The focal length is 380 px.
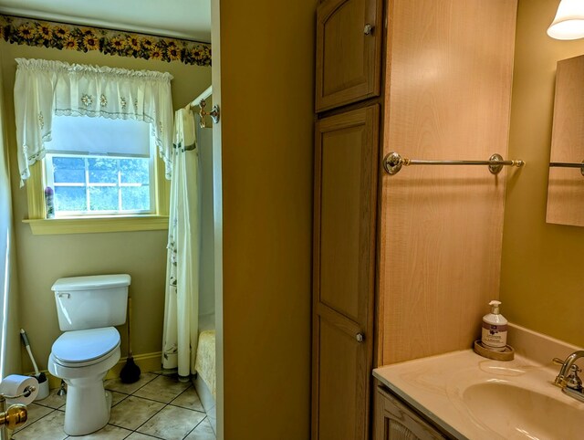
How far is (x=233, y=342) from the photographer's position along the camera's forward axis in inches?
55.7

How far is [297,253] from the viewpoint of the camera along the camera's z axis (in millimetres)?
1497

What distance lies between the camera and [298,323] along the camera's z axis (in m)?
1.53

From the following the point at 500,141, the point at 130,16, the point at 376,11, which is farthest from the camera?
the point at 130,16

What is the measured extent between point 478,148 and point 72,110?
253cm

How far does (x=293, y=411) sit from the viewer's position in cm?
154

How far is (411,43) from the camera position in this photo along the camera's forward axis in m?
1.14

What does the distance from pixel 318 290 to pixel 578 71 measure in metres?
1.08

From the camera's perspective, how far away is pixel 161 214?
9.66 ft

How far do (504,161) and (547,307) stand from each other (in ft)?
1.62

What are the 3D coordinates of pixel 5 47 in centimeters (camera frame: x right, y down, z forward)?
(-185, -111, 244)

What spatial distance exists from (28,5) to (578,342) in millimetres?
3235

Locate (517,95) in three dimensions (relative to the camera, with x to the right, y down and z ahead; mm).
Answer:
(773, -426, 1296)

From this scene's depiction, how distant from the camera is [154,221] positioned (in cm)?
290

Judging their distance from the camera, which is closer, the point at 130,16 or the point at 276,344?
the point at 276,344

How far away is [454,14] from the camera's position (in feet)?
3.92

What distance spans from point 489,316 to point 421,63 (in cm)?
86

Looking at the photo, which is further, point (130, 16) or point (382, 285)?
point (130, 16)

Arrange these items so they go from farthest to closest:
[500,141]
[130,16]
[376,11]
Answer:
1. [130,16]
2. [500,141]
3. [376,11]

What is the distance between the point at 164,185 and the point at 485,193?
91.9 inches

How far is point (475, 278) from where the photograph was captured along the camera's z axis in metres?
1.33

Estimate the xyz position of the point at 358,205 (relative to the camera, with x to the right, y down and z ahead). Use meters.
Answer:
(0.21, -0.05, 1.22)

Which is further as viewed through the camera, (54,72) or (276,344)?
(54,72)
